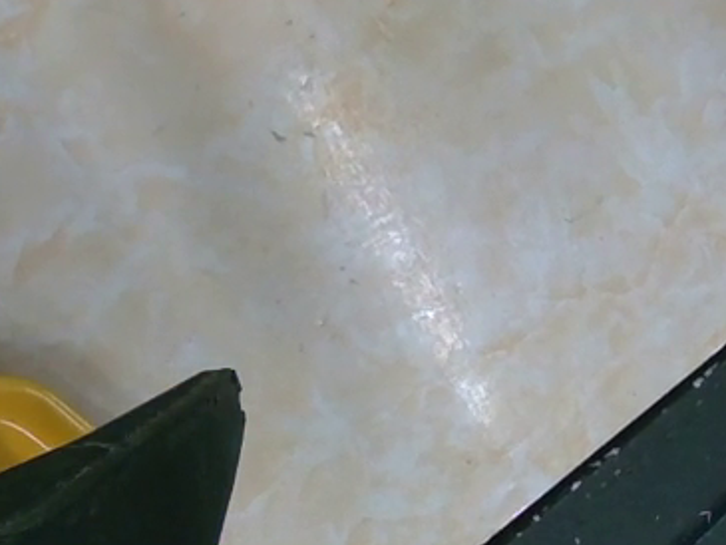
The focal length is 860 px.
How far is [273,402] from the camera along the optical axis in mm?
310

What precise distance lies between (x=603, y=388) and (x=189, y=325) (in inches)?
6.88

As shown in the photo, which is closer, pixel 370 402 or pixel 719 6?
pixel 370 402

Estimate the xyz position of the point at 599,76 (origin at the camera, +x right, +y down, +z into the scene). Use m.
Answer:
(0.101, -0.083, 0.357)

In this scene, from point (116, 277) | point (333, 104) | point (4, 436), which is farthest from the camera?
point (333, 104)

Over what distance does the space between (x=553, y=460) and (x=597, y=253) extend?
89 millimetres

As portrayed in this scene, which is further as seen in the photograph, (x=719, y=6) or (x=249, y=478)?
(x=719, y=6)

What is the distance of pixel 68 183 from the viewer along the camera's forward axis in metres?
0.287

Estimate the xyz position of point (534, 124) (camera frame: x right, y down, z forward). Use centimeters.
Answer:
(7.0, -6.0, 34.5)

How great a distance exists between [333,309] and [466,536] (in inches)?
4.21

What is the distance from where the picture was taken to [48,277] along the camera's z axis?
0.285 m

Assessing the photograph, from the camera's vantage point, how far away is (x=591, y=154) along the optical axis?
356 millimetres

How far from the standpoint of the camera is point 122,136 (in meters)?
0.292

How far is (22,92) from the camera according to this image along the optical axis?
282 millimetres

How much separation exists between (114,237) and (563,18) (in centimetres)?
19.6

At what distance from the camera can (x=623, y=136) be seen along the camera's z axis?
1.184 ft

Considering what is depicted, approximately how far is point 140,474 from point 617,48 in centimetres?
30.7

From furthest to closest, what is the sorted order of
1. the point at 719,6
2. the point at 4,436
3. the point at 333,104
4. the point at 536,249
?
the point at 719,6
the point at 536,249
the point at 333,104
the point at 4,436

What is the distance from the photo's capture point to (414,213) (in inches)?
12.92

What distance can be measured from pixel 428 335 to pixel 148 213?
0.111 m

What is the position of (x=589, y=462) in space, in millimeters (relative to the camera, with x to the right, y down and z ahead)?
(98, 82, 359)

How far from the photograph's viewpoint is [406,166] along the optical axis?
326mm

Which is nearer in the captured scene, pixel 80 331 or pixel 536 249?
pixel 80 331
